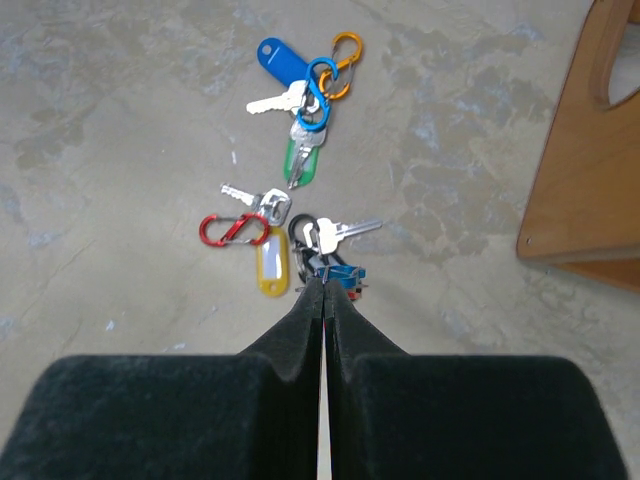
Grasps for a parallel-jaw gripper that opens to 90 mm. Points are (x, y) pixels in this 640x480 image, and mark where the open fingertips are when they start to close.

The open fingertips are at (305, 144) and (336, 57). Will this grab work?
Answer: Yes

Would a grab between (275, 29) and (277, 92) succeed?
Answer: No

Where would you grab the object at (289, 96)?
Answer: [[246, 60], [367, 73]]

